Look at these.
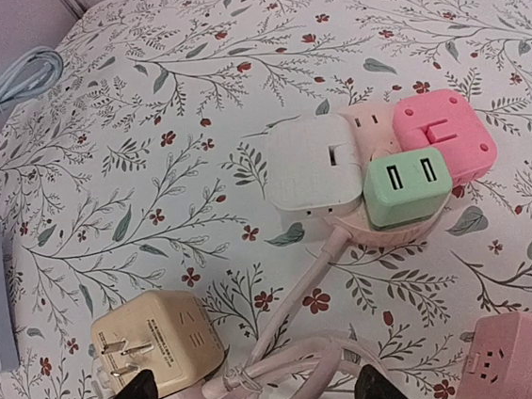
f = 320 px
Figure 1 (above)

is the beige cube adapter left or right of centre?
Left.
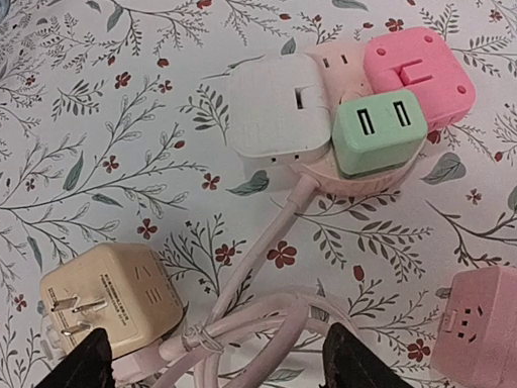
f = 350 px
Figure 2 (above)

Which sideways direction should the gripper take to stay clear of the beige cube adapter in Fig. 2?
Right.
